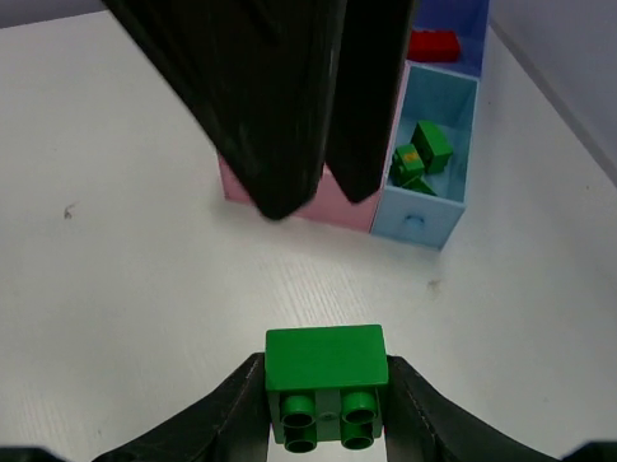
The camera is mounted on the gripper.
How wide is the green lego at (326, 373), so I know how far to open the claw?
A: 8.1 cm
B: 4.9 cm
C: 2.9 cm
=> C
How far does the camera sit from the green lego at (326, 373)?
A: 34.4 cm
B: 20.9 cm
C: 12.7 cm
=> C
